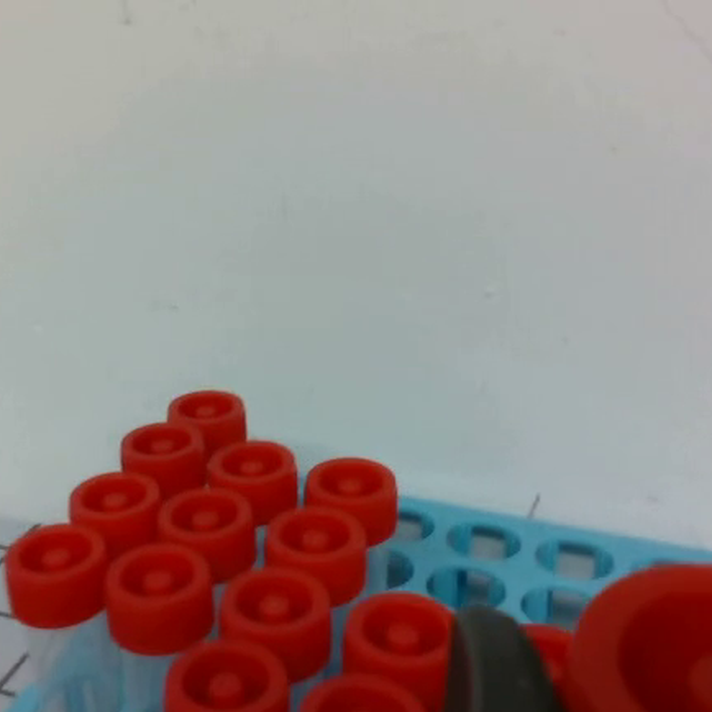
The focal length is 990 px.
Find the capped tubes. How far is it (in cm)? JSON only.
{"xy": [255, 607], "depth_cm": 25.2}
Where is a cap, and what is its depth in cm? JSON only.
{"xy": [681, 673], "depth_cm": 11.3}
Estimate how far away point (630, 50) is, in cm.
30.1
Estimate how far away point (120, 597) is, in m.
0.248
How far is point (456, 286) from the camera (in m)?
0.350
